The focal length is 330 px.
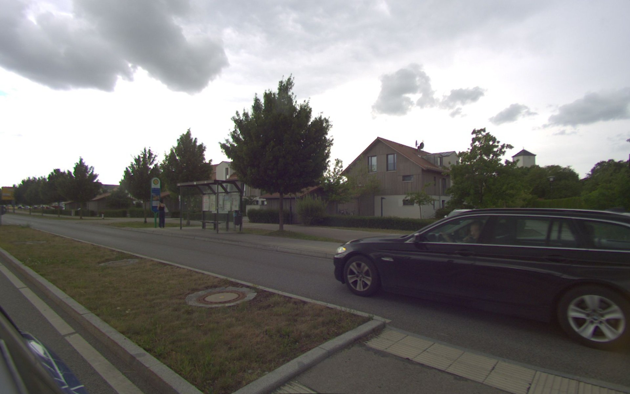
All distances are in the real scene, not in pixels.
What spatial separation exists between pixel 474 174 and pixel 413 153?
92.8ft

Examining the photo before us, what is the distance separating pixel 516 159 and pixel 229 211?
48.3ft

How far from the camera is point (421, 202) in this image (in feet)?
104

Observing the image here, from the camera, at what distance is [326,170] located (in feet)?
47.3

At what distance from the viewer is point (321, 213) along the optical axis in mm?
21657

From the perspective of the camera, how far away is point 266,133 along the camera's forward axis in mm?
13491

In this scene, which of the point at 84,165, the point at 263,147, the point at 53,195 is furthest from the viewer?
the point at 53,195

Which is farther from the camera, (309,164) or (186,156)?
(186,156)

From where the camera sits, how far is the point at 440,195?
42.3 meters

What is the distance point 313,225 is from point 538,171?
3597cm

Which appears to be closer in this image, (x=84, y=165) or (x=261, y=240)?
(x=261, y=240)

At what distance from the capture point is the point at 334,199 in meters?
25.6

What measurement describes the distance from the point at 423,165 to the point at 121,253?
34.5 metres

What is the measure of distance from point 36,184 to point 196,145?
51.4 meters

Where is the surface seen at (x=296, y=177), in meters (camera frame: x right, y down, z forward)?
(-0.64, -0.81, 14.97)

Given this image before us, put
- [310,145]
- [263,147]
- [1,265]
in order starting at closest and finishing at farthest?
1. [1,265]
2. [263,147]
3. [310,145]

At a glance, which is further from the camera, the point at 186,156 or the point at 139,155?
the point at 139,155

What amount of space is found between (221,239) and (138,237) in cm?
479

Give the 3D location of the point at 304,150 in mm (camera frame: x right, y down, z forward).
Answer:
(-232, -1966, 14461)

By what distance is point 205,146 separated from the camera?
23.8m

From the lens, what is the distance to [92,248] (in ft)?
33.2

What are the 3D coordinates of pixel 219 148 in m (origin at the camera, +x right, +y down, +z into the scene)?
(-4.01, -2.03, 14.45)

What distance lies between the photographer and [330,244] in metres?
11.9
